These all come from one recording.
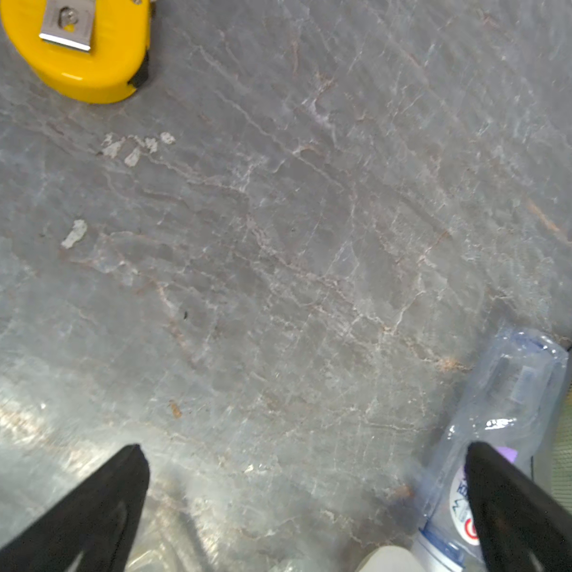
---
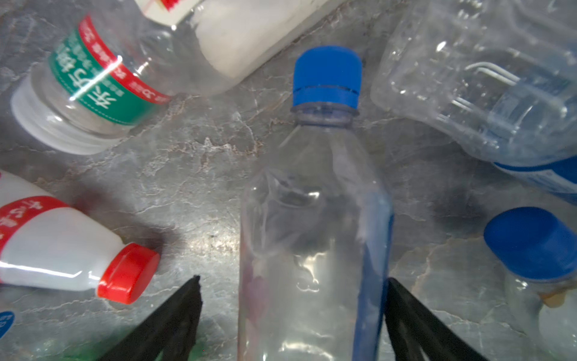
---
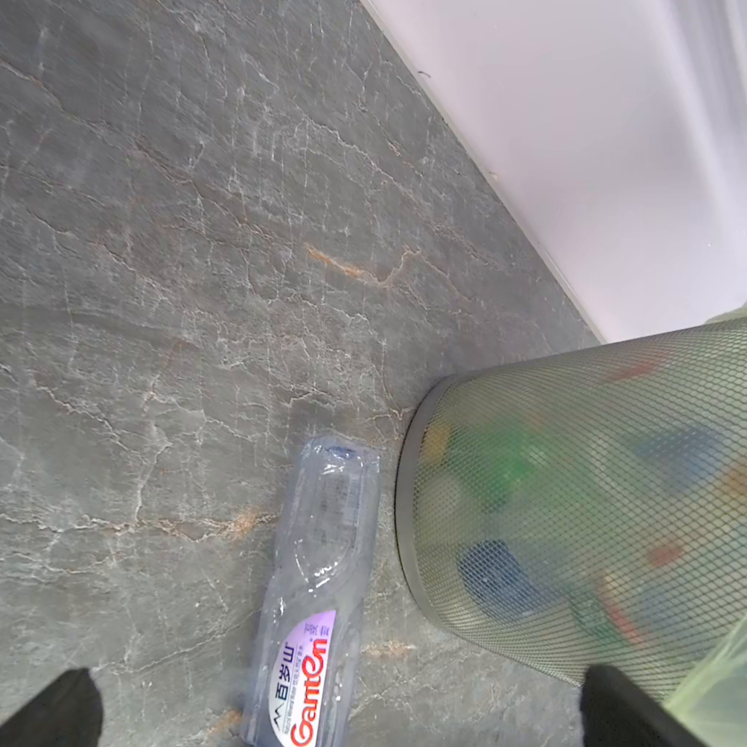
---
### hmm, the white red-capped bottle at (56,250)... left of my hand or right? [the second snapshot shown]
Left.

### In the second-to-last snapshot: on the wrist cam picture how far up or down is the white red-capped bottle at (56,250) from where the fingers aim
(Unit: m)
0.002 m up.

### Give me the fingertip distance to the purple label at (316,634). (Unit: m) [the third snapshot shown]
0.161 m.

